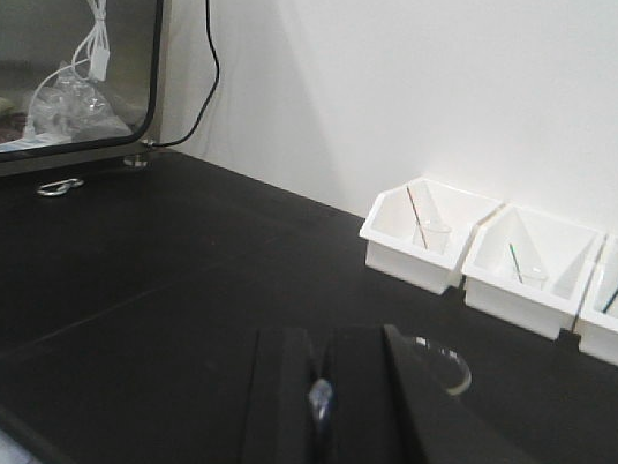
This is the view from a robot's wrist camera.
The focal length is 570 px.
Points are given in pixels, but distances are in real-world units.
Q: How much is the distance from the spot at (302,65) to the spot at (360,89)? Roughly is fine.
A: I'd say 0.13 m.
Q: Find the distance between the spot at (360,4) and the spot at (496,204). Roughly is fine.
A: That's roughly 0.44 m.
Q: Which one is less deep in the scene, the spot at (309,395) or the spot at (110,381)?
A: Should be the spot at (309,395).
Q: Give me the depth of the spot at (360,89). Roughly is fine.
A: Roughly 1.06 m.
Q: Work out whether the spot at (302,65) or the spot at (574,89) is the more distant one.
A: the spot at (302,65)
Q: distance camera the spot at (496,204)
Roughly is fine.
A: The depth is 0.95 m.
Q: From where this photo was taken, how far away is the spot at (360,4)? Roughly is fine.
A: It's about 1.02 m away.
